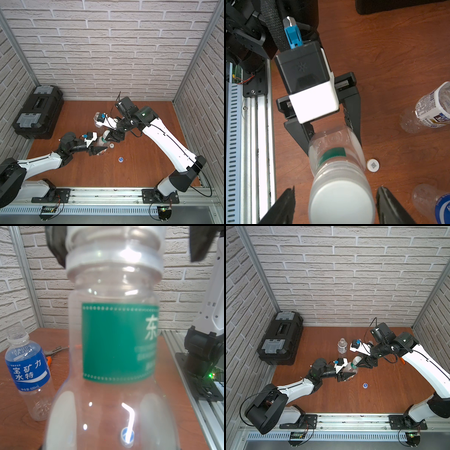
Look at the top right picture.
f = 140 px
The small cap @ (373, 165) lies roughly 0.295 m from the fingertips.
